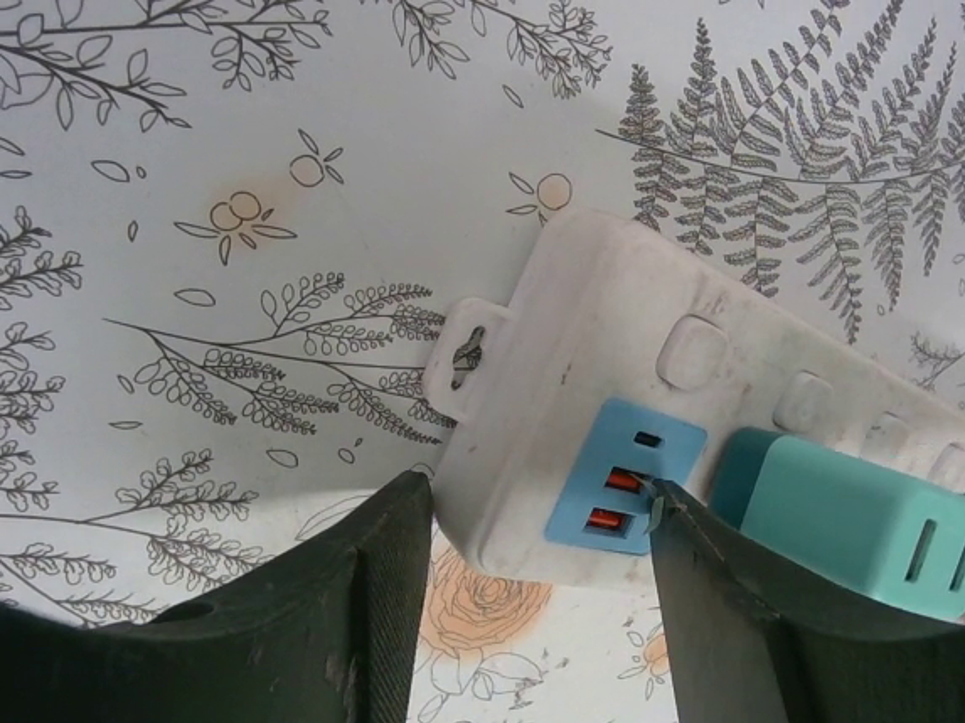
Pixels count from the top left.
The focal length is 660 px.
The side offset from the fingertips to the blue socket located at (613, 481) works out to 0.6 inches to the right.
